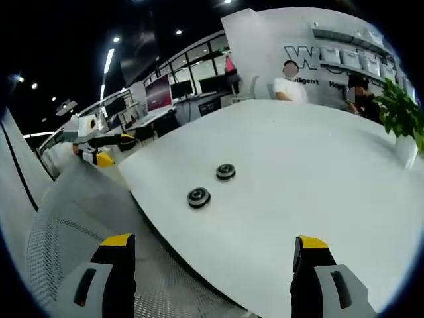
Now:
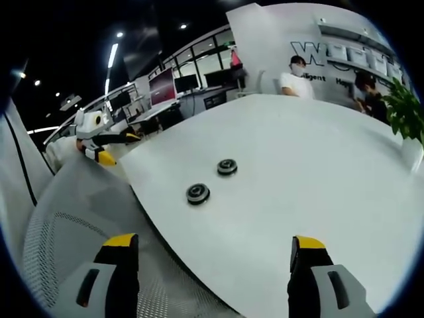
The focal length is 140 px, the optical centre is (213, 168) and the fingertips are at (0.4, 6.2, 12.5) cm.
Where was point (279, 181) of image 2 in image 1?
[276, 183]
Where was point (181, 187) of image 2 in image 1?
[182, 191]
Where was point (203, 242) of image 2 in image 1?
[206, 244]
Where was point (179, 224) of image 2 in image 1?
[182, 228]
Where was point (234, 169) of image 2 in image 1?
[233, 173]
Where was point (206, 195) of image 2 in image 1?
[207, 199]
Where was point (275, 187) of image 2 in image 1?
[273, 189]
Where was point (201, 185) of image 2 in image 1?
[202, 189]
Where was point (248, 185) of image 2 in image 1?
[247, 188]
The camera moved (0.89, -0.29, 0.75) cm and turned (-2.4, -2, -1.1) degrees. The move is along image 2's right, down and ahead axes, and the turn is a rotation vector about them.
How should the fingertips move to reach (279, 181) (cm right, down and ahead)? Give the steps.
Same point in image 1: (276, 183)
Lens distortion: small
Corrected for the turn = (276, 183) rotated by (2.4, 2, 1.1) degrees = (281, 179)
Parallax in x = 281 - 279 = 2 px, too small to triangulate
Estimated depth ≈ 24.7 cm
Right of the camera ≈ 12.6 cm
Down from the camera ≈ 2.5 cm
From the fingertips = (right, down, depth) - fingertips = (12.6, 2.5, 24.7) - (0.4, 6.2, 12.5) = (12.2, -3.7, 12.2) cm
Between the fingers? no
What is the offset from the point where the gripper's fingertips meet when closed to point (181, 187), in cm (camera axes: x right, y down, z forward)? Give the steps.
Same point in image 1: (182, 191)
Lens distortion: small
Corrected for the turn = (182, 191) rotated by (2.4, 2, 1.1) degrees = (187, 184)
Parallax in x = 187 - 181 = 6 px, too small to triangulate
Estimated depth ≈ 29.7 cm
Right of the camera ≈ -7.1 cm
Down from the camera ≈ 4.1 cm
From the fingertips = (right, down, depth) - fingertips = (-7.1, 4.1, 29.7) - (0.4, 6.2, 12.5) = (-7.5, -2.1, 17.2) cm
Between the fingers? no
